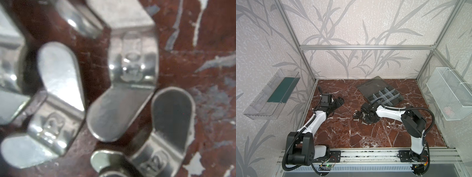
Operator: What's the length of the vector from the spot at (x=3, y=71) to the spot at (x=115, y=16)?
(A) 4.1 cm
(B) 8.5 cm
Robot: A
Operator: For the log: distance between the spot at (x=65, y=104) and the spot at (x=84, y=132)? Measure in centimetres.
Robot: 2.3 cm
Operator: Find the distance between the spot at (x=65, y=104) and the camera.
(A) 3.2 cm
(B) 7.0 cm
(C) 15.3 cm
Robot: B
